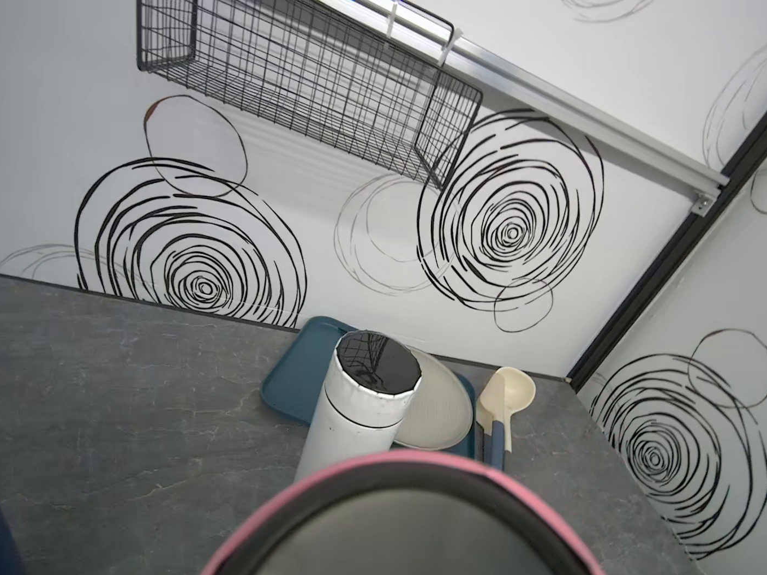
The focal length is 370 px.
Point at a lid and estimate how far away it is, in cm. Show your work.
Location: (380, 364)
Edges: (338, 343), (417, 382)
Size in pixels = √((417 - 338)² + (382 - 343)²) = 88 px
Actual size ≈ 6.0 cm
Distance = focal length × actual size / size in pixels = 370 × 6.0 / 88 = 25.2 cm
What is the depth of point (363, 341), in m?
0.264
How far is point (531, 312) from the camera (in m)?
0.718
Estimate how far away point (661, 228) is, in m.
0.655
